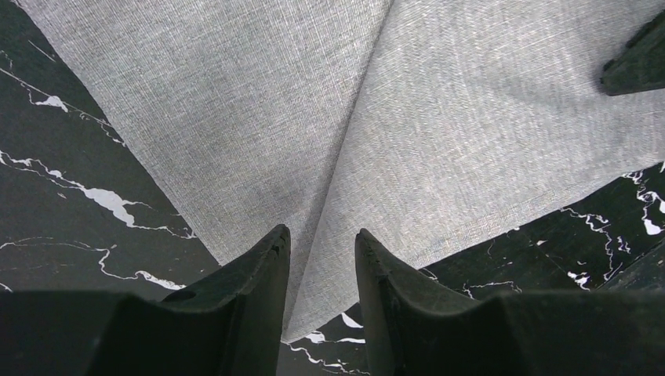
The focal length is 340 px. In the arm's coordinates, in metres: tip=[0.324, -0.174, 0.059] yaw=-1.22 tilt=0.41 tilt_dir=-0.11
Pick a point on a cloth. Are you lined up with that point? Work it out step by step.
Cloth: pixel (409, 119)
Where the gripper would land: (307, 188)
Gap right in the image ~ 0.049 m
Gap up in the image ~ 0.038 m
Image right, in the arm's axes = (cos(yaw), sin(yaw)) = (cos(-1.22), sin(-1.22)) = (0.344, -0.939)
Image up, in the arm's axes = (-sin(yaw), cos(yaw)) = (0.939, 0.344)
Move = gap right * image right + gap up * image up = 0.049 * (0.344, -0.939) + 0.038 * (0.939, 0.344) = (0.053, -0.033) m
Target = tip + move = (0.324, -0.174) + (0.053, -0.033) = (0.377, -0.207) m
Length of the move = sqrt(0.053**2 + (-0.033)**2) = 0.062 m
Lined up (within 0.02 m)? 0.062 >= 0.02, so no
